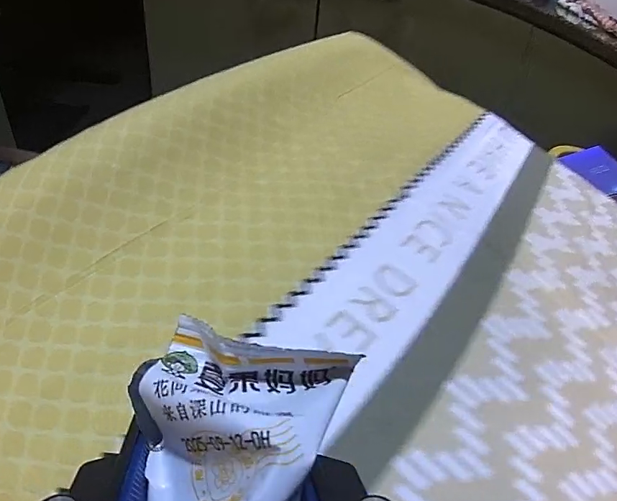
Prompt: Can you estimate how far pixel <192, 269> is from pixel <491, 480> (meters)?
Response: 0.153 m

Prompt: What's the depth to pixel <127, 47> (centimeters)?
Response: 95.7 cm

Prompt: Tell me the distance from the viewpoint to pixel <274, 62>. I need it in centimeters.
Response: 31.6 cm

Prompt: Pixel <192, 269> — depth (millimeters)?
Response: 188 mm

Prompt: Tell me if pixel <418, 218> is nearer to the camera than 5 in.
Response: nope

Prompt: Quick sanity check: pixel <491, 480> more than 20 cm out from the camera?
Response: nope

